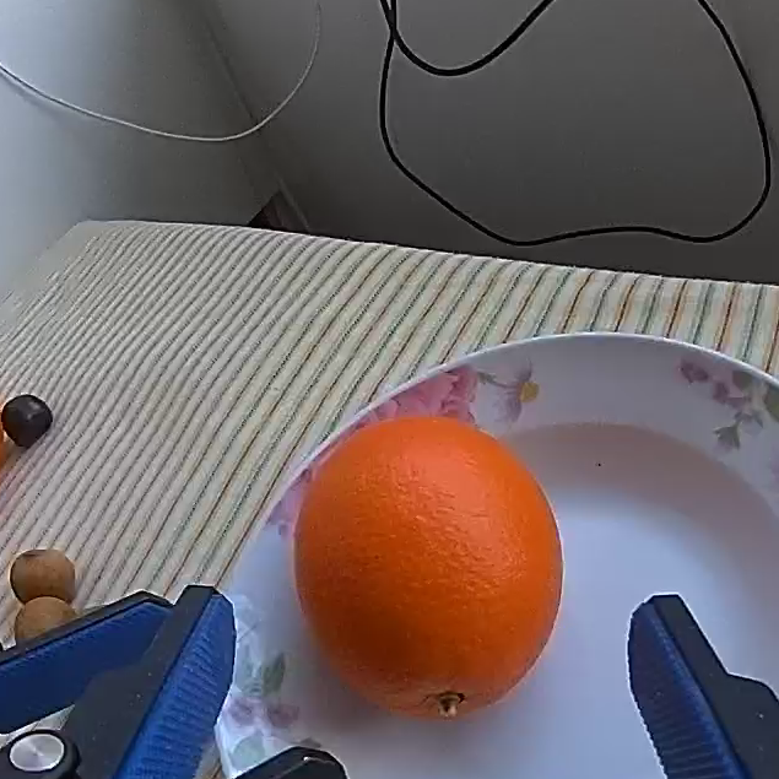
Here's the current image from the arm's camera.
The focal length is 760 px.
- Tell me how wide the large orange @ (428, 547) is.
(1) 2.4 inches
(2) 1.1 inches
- (1)
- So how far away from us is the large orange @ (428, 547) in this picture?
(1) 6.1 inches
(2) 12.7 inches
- (1)
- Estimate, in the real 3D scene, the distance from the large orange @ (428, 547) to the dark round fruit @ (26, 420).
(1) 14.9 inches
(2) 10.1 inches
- (2)
